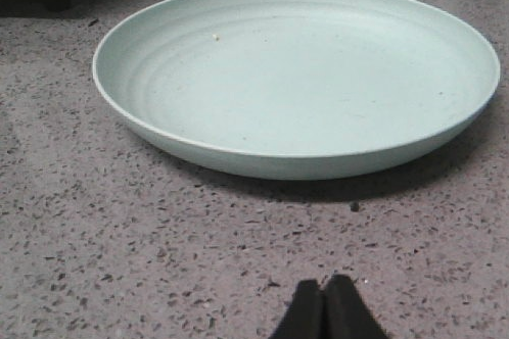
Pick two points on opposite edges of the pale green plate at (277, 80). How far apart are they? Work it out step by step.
Actual size ≈ 18.3 cm
Opposite edges: (95, 81), (497, 81)
Size in the image = 497 - 95 = 402 px
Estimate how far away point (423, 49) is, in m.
0.307
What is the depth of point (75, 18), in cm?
34.9
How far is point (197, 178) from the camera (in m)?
0.215
